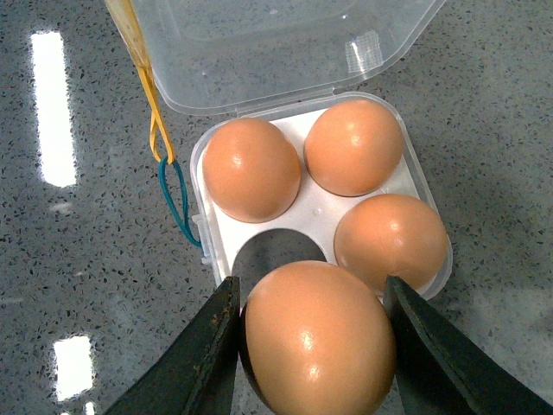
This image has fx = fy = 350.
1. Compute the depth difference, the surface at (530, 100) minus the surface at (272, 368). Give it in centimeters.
12.7
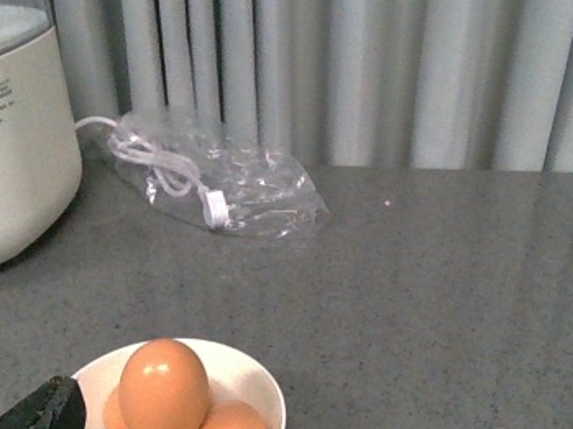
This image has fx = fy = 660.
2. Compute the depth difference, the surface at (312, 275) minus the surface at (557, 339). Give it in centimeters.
7.0
